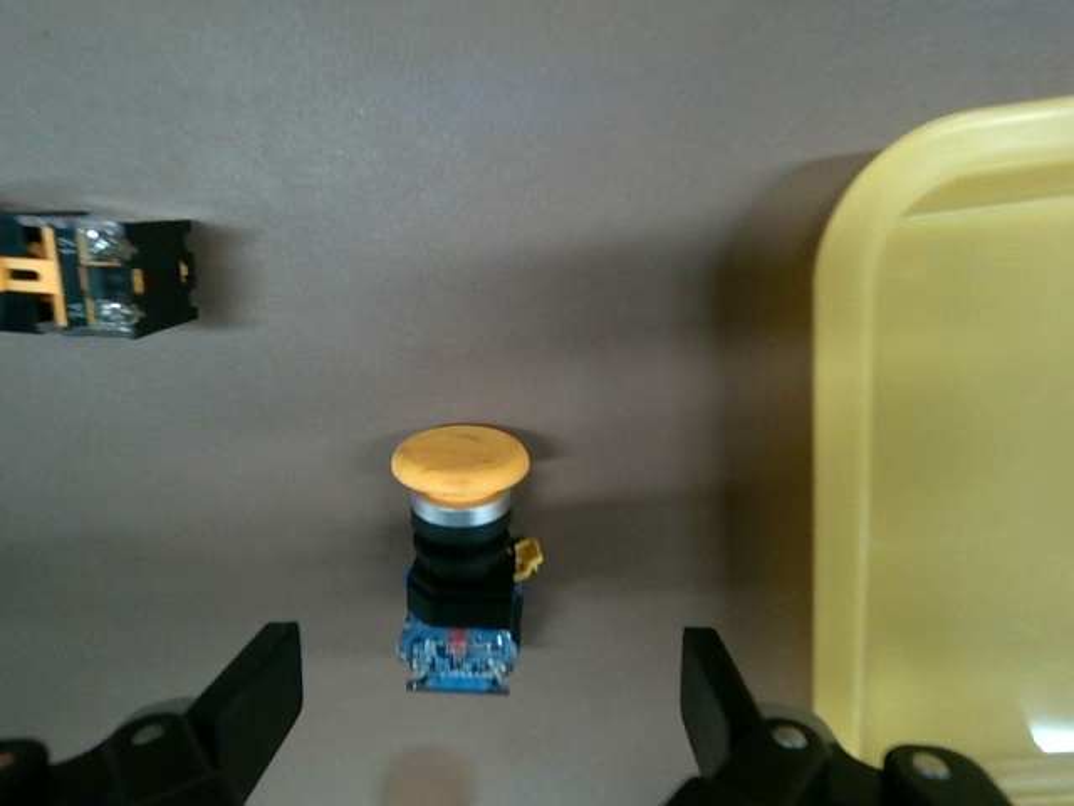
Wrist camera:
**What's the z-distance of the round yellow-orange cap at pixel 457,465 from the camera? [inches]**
7.0 inches.

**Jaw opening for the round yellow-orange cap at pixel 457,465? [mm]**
38 millimetres, roughly.

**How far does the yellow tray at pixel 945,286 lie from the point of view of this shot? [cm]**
The yellow tray at pixel 945,286 sits about 18.6 centimetres away.

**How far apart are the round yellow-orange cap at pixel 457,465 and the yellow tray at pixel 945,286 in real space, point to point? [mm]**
approx 149 millimetres

